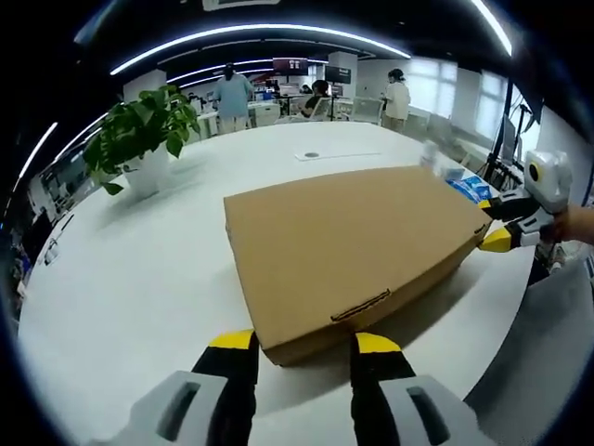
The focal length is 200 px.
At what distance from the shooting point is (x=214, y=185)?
40.7 centimetres

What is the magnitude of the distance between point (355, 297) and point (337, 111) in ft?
13.760

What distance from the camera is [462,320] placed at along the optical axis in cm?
17.1

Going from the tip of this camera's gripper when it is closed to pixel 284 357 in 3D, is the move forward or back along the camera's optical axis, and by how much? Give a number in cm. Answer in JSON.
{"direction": "back", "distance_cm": 2.0}

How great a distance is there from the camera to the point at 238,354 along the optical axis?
0.078m

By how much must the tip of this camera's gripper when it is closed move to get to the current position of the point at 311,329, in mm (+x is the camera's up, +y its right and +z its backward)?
(7, 5, 33)

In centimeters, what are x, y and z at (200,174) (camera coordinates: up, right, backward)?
(18.9, -29.2, -46.4)

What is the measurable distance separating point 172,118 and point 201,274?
43.2cm

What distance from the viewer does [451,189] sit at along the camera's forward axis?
209 millimetres

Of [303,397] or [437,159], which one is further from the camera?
[437,159]

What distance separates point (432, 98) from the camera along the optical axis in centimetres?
284.1

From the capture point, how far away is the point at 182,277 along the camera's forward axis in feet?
0.733

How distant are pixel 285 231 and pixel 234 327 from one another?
0.120m

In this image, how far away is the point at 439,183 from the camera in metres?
0.216

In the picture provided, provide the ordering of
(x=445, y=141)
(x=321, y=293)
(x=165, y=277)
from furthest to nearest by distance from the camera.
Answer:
1. (x=445, y=141)
2. (x=165, y=277)
3. (x=321, y=293)

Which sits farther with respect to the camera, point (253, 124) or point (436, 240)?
point (253, 124)

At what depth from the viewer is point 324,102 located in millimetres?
2122

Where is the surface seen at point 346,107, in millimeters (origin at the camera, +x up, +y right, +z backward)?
(2560, 770, -3016)

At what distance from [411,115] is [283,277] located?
496.9cm

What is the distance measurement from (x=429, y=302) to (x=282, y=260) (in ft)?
0.623

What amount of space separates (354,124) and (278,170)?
827 mm

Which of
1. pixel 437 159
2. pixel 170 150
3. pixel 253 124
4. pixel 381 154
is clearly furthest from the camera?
pixel 253 124

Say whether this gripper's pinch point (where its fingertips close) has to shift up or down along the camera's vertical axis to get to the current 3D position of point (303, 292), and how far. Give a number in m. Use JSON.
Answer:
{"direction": "up", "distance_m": 0.023}

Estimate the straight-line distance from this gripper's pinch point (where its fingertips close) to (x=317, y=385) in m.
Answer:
0.080

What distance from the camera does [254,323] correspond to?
94mm

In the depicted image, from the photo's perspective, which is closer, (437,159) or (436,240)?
(436,240)

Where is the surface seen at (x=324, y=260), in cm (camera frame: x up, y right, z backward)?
(-1.2, 1.2, -12.3)
